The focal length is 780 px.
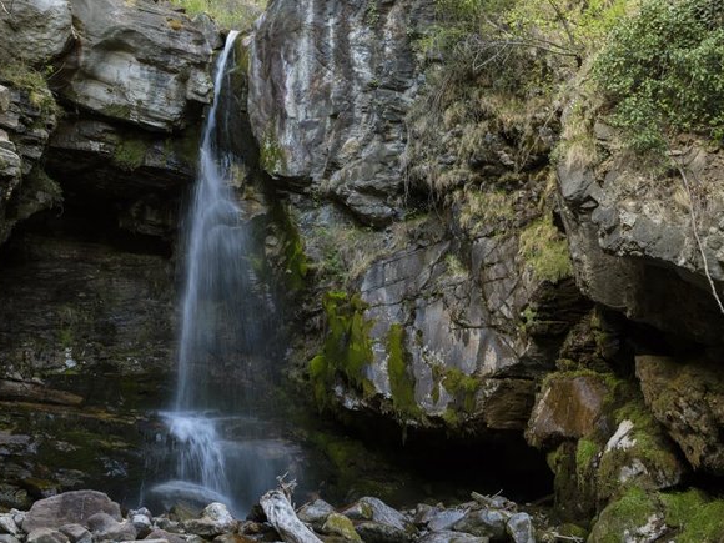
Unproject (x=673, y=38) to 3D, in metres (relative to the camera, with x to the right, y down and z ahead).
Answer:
(3.11, -2.33, 7.90)

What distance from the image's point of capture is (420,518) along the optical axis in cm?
1022

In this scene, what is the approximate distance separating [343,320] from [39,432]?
16.7 feet

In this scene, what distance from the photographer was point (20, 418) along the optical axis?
1201 cm

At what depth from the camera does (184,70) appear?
14991 millimetres

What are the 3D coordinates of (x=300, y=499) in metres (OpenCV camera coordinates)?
(-0.95, 3.49, 11.90)

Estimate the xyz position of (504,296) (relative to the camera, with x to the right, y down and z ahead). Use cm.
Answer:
(199, 35, 1097)

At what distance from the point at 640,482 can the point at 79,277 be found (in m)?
12.1

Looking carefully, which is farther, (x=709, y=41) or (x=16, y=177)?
(x=16, y=177)

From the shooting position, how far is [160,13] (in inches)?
599

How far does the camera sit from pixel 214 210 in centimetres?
1597

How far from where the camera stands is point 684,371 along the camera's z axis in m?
8.19

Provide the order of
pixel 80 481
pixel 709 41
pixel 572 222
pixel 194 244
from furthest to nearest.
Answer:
pixel 194 244, pixel 80 481, pixel 572 222, pixel 709 41

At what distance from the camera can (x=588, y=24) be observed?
11006 mm

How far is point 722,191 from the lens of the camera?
283 inches

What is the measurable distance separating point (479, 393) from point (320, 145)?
6.26 meters

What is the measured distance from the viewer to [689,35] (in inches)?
308

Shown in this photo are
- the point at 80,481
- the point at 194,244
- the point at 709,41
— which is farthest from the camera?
the point at 194,244

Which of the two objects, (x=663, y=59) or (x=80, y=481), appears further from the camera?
(x=80, y=481)

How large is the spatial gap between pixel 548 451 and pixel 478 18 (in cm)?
782

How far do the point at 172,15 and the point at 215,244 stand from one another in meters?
4.62

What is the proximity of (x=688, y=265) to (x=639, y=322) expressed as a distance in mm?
1991
